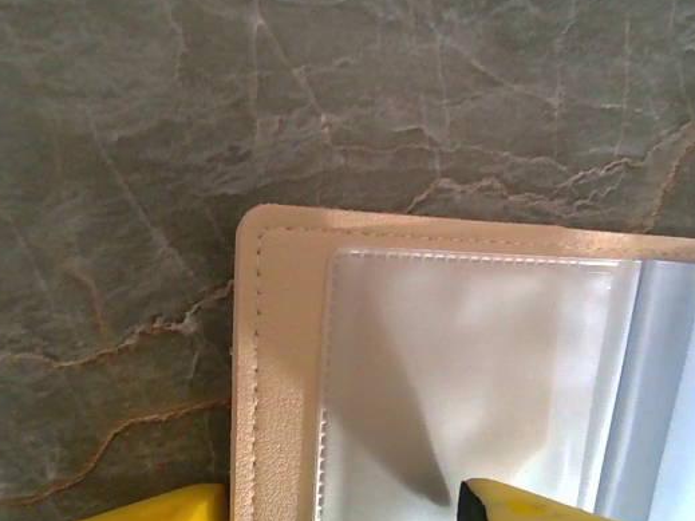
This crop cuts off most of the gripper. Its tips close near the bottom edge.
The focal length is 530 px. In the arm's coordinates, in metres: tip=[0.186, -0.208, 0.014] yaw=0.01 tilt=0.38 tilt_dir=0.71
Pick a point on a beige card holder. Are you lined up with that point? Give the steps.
Beige card holder: pixel (287, 245)
Spot straight below the gripper: (342, 506)
Error right in the image ≈ -0.009 m
Error up in the image ≈ 0.046 m
Image right, in the arm's axes = (cos(yaw), sin(yaw)) = (cos(0.01), sin(0.01)) = (1.000, 0.010)
Image up, in the arm's axes = (-sin(yaw), cos(yaw)) = (-0.010, 1.000)
Move = error right * image right + error up * image up = -0.009 * (1.000, 0.010) + 0.046 * (-0.010, 1.000) = (-0.009, 0.046) m
New position = tip + move = (0.186, -0.208) + (-0.009, 0.046) = (0.177, -0.162) m
Length of the move = sqrt((-0.009)^2 + 0.046^2) = 0.047 m
Lined up (within 0.02 m)? 0.047 >= 0.02, so no
